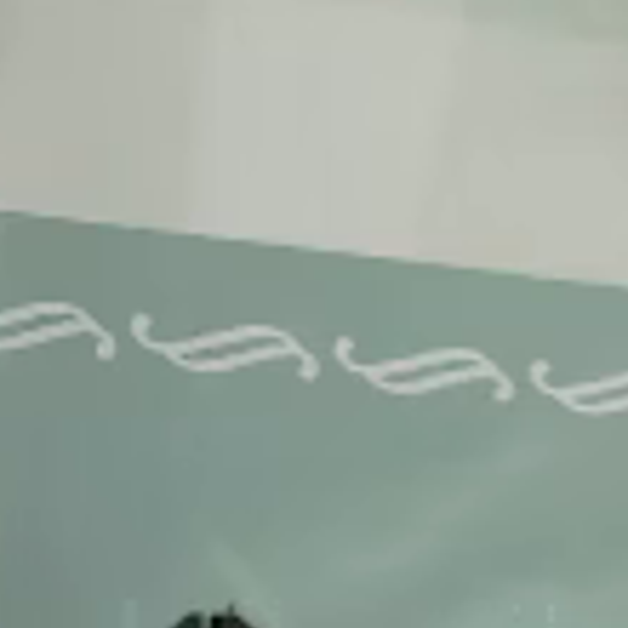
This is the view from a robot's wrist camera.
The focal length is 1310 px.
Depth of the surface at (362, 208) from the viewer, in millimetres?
245 millimetres.
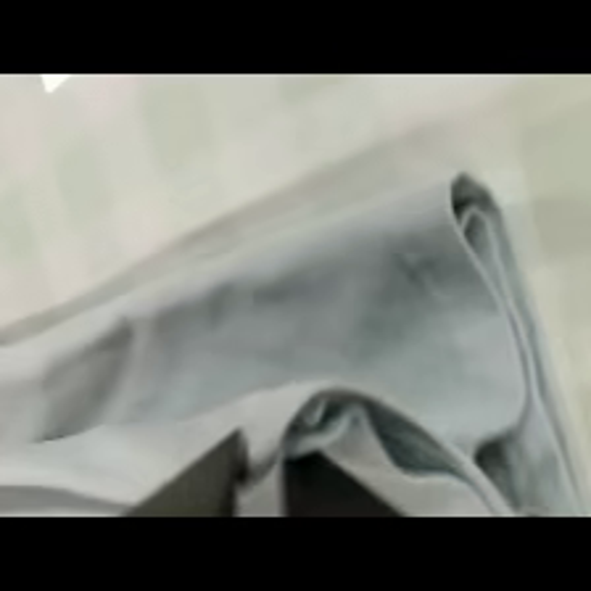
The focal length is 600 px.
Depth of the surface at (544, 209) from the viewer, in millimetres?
197 millimetres.
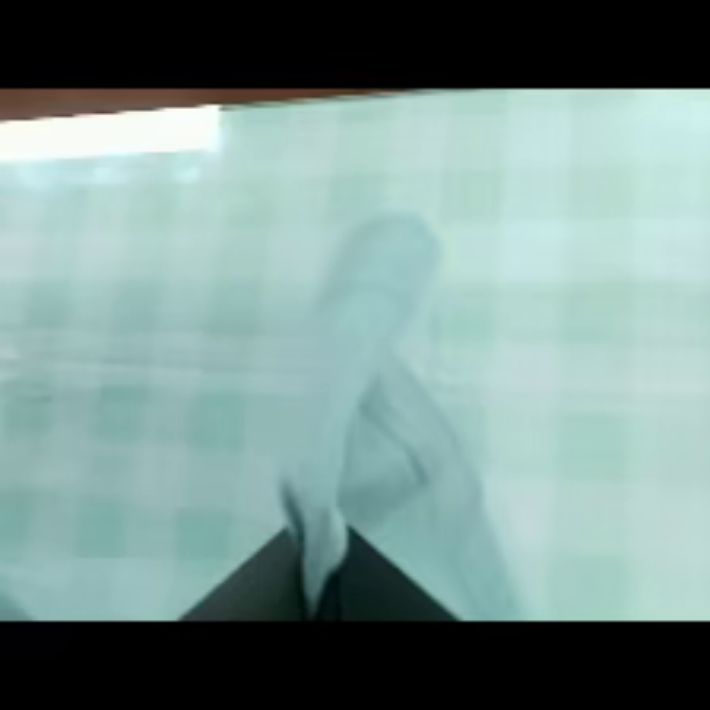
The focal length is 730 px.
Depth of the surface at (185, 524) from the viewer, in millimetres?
492 millimetres.
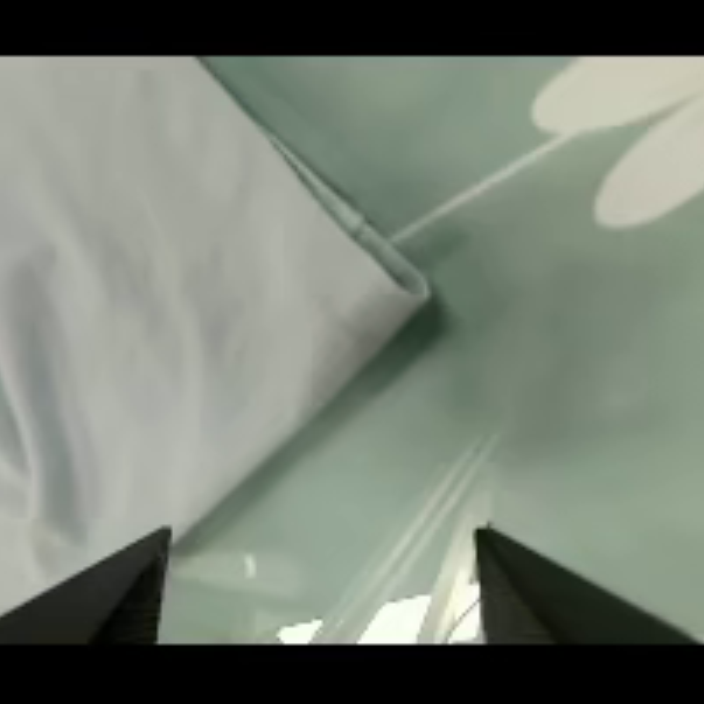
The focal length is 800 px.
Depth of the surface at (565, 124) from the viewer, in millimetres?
155 millimetres.
